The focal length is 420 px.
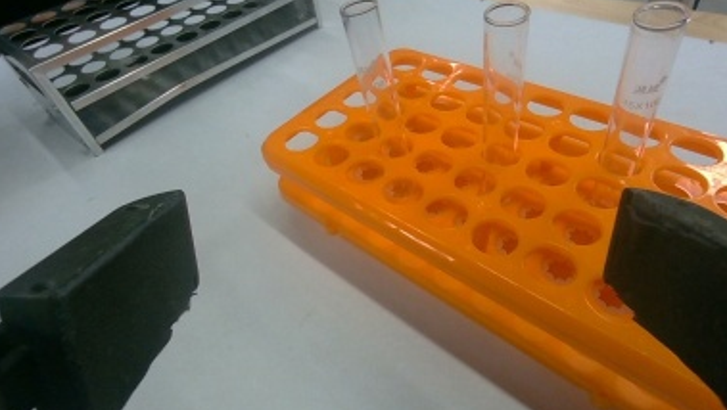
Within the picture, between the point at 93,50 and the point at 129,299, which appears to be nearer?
the point at 129,299

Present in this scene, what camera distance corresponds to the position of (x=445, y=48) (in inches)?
14.31

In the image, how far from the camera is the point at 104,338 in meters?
0.062

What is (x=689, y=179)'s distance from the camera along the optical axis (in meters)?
0.168

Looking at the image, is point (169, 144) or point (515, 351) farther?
point (169, 144)

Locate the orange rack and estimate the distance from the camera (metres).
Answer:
(499, 215), 0.165 metres

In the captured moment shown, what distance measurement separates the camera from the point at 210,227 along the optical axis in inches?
9.84

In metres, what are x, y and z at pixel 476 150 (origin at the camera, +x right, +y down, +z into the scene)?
(0.053, -0.026, 0.195)

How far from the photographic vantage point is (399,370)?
7.00 inches

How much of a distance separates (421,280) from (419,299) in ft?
0.067

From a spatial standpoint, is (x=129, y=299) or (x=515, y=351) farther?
(x=515, y=351)

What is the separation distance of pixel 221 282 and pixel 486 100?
6.26 inches

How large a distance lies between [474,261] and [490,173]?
0.159 ft

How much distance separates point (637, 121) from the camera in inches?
5.96

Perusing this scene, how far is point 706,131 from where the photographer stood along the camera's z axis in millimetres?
253

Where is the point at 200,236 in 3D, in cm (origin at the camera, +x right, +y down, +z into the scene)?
(-9.6, 1.9, 24.6)

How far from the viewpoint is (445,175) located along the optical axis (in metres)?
0.185

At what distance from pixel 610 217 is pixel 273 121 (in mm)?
239
